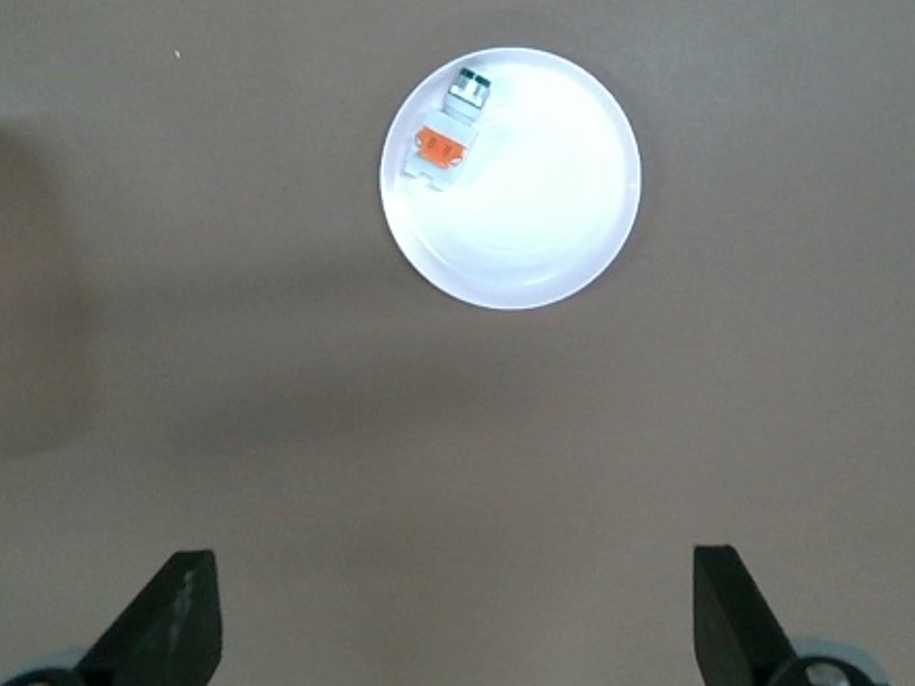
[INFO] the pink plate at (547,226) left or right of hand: right
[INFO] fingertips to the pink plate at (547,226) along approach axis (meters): 0.433
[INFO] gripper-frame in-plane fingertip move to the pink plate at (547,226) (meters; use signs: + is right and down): 0.042, -0.042
